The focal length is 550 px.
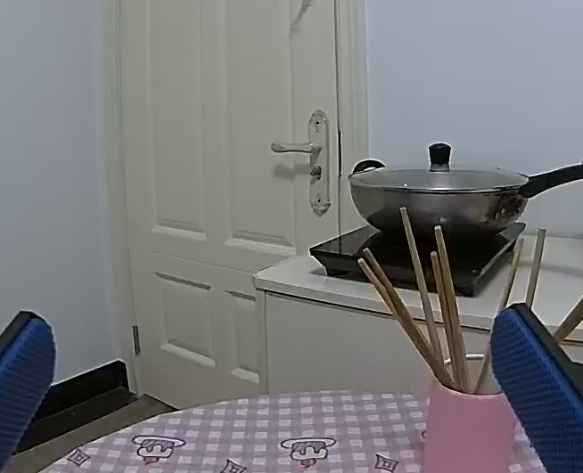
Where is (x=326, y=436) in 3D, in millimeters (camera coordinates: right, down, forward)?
(36, 207, 540)

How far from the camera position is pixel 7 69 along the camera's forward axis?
147.3 centimetres

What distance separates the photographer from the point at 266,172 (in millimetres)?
1437

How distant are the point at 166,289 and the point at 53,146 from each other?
0.591 metres

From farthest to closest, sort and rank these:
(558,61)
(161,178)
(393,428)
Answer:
(161,178), (558,61), (393,428)

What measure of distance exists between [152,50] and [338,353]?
1.198 metres

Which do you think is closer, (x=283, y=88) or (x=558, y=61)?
(x=558, y=61)

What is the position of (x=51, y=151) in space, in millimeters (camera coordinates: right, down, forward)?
(-773, -256, 1646)

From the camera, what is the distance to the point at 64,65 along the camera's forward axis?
1634mm

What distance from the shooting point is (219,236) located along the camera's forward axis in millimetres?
1578

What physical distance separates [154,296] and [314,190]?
2.444 ft

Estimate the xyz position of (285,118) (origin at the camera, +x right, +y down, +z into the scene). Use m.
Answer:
(-0.014, -0.298, 1.369)

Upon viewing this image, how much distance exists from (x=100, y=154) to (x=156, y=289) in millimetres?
502

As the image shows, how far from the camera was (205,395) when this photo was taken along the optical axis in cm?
175.2

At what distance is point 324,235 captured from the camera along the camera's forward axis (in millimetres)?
1368

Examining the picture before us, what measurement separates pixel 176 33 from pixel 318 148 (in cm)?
59.9

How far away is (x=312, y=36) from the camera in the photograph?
50.14 inches

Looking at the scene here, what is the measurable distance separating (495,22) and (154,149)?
1082 millimetres

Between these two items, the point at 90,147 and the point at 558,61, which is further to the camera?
the point at 90,147

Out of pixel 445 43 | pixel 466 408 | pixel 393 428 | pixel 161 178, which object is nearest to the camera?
pixel 466 408

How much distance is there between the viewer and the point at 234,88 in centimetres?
144.8

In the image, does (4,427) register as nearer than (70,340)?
Yes

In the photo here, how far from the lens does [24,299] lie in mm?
1629
